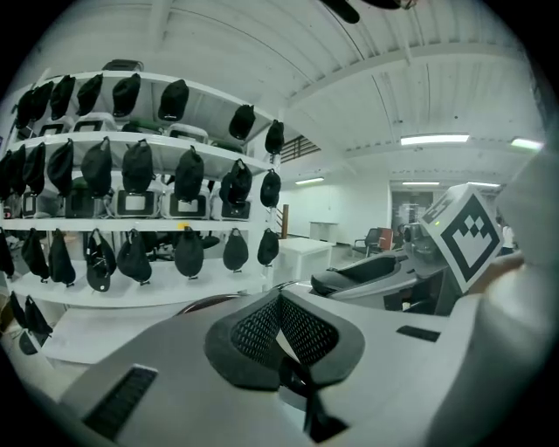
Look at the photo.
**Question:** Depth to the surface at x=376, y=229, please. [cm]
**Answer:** Somewhere near 301.8 centimetres.

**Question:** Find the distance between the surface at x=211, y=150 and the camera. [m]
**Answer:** About 0.623 metres from the camera.

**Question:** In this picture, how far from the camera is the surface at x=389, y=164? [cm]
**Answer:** 294.5 centimetres.

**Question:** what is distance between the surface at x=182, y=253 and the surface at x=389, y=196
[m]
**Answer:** It comes to 4.628 metres.

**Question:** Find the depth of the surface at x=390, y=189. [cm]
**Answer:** 345.2 centimetres or so.

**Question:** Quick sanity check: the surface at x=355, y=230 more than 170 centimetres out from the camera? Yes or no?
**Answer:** yes

